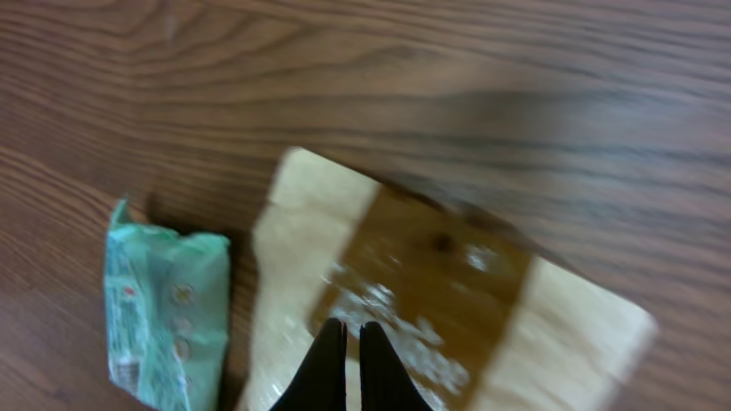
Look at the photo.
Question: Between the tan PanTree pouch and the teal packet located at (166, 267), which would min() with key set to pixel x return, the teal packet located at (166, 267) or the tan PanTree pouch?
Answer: the teal packet

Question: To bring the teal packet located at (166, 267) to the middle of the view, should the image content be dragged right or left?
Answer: right

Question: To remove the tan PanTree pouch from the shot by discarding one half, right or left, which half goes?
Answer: right

